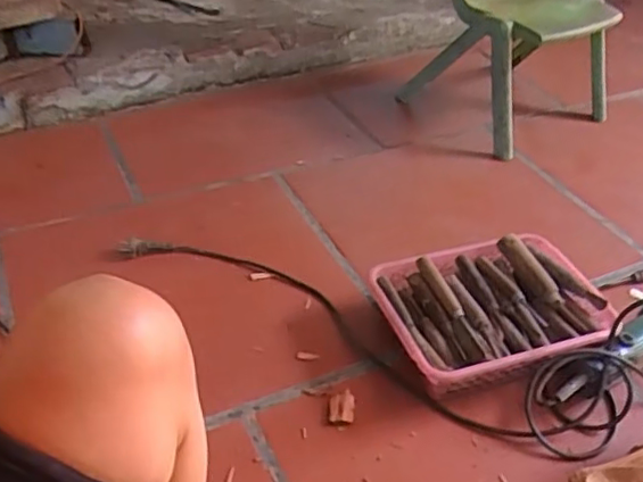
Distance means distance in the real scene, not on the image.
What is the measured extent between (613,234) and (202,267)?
745 millimetres

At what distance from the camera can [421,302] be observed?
0.992m

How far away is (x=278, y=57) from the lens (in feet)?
5.443

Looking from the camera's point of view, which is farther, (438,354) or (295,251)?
(295,251)

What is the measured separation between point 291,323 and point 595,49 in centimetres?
93.8

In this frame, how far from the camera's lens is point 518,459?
33.88 inches

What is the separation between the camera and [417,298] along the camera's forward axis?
100.7 cm

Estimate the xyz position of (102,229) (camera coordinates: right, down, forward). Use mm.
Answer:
(-374, -20, 1179)

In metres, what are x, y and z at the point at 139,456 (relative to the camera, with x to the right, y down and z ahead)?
(-0.108, 0.128, 0.406)

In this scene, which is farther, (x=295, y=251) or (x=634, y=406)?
(x=295, y=251)

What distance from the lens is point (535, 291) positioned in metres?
1.027

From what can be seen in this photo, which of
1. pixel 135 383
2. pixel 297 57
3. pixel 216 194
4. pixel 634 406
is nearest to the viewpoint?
pixel 135 383

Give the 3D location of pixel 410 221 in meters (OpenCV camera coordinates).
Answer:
(0.164, -0.037, 1.246)

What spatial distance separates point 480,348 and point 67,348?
0.660 meters

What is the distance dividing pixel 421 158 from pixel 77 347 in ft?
3.506

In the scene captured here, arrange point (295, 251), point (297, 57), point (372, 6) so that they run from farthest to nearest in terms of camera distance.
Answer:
point (372, 6)
point (297, 57)
point (295, 251)

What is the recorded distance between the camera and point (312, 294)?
1096 mm

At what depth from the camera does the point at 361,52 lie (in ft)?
5.759

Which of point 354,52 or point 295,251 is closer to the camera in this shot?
point 295,251

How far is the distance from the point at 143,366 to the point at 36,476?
79mm

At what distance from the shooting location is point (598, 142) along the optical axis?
152.4 cm

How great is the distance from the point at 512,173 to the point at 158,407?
1080 mm

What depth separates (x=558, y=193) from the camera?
4.322 feet
